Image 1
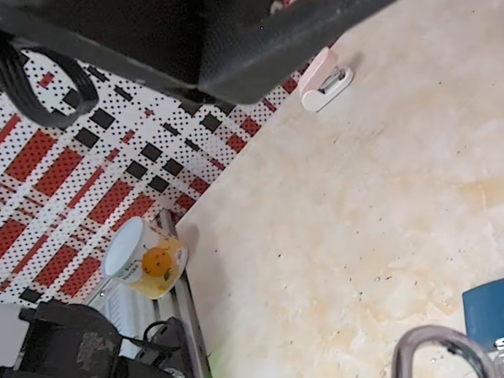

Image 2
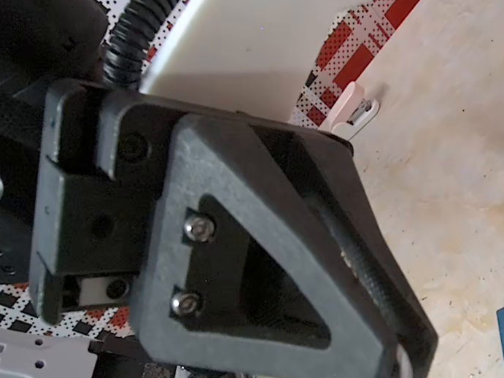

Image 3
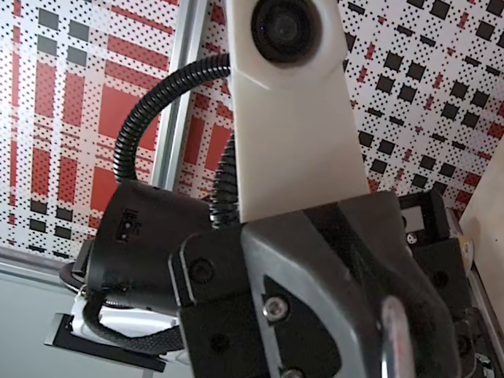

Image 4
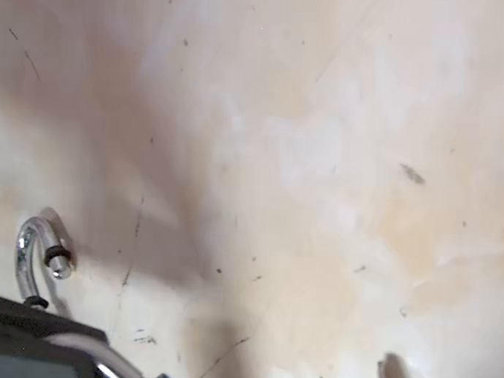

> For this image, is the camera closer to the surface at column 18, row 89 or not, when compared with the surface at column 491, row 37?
No
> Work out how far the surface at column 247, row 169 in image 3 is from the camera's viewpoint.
~18.3 cm
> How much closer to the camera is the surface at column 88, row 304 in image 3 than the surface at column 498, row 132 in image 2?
14.9 cm
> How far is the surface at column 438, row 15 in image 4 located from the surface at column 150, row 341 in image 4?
~14.5 cm
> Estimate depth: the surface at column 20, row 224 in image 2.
~23.9 cm
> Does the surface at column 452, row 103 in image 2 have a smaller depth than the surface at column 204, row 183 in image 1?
Yes
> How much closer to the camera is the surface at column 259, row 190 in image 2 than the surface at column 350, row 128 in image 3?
5.0 cm
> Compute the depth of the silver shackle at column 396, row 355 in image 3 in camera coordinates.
~8.3 cm
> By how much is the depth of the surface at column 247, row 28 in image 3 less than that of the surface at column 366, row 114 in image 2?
43.5 cm
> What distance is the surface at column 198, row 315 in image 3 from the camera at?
~17.1 cm
